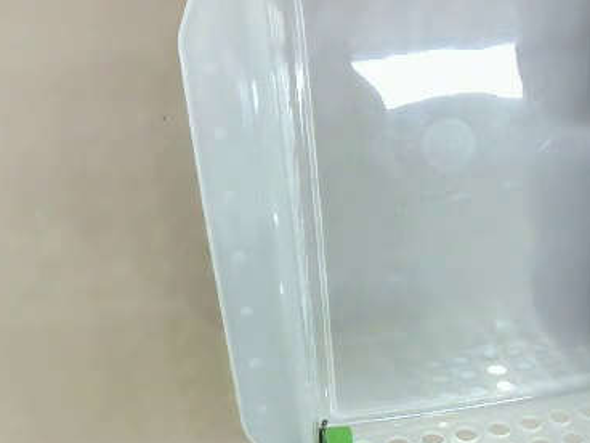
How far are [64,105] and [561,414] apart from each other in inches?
7.64

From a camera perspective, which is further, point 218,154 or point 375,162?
point 375,162

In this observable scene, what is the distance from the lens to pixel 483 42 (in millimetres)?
157

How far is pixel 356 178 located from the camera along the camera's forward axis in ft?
0.561

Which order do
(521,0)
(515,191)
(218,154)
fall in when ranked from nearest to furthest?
(218,154), (521,0), (515,191)

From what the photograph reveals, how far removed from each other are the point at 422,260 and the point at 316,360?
0.049 metres

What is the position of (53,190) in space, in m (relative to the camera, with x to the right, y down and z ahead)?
(-0.073, -0.011, 0.165)

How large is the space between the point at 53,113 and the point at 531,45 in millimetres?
140

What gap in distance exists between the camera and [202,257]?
0.576 ft

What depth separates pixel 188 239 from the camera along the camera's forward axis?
0.173 meters

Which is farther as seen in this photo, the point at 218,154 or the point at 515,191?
the point at 515,191

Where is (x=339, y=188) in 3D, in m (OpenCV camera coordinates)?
(0.013, -0.010, 0.172)

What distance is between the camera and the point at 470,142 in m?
0.169

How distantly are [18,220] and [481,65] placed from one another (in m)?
0.148

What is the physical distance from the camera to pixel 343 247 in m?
0.178

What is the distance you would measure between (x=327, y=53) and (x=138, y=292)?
93mm

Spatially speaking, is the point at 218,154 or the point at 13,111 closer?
the point at 218,154

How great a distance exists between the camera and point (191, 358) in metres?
0.187

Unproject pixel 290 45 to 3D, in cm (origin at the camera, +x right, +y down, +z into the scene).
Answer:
(-0.1, -4.9, 15.7)

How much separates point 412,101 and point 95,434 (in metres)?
0.160

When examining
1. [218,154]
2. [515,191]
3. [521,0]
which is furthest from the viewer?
[515,191]

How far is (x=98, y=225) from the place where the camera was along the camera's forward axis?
0.557 feet

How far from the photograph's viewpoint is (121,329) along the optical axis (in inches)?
7.17
